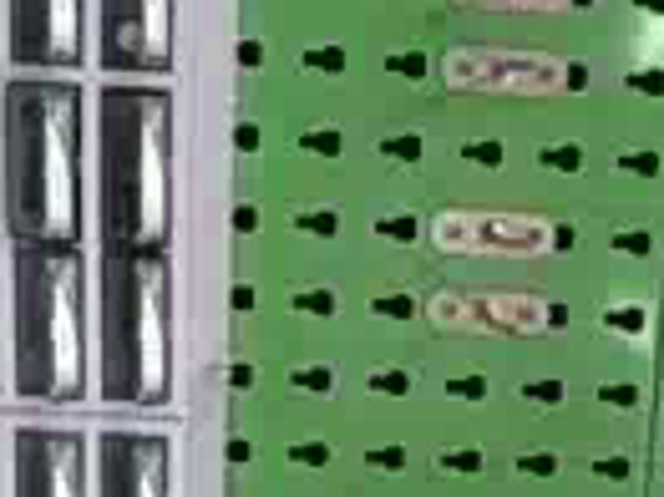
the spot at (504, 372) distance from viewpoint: 77.4 cm.
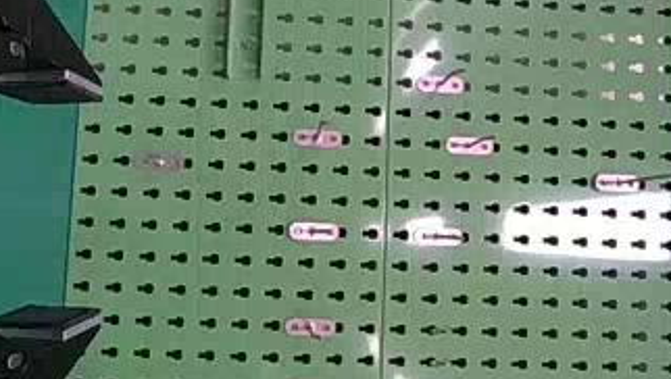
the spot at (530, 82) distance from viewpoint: 86.7 cm.
